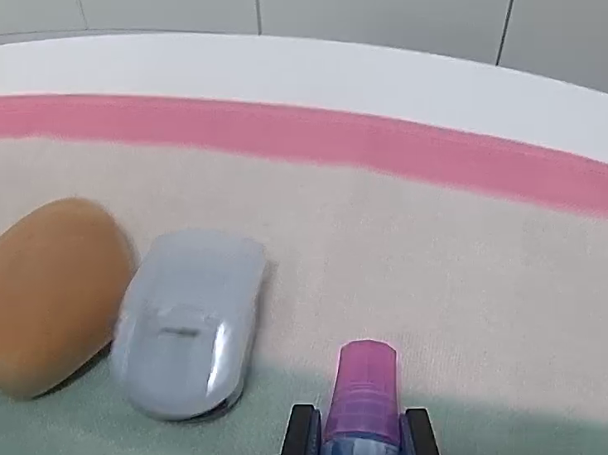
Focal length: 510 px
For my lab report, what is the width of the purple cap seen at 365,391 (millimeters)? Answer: About 15 millimeters across.
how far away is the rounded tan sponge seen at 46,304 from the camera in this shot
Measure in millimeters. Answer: Approximately 127 millimeters.
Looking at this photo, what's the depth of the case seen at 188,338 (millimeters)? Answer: Roughly 129 millimeters from the viewpoint.
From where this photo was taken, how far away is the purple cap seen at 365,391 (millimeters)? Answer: About 119 millimeters from the camera.
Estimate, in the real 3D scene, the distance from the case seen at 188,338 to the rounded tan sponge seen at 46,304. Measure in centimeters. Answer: approx 4.5 centimeters
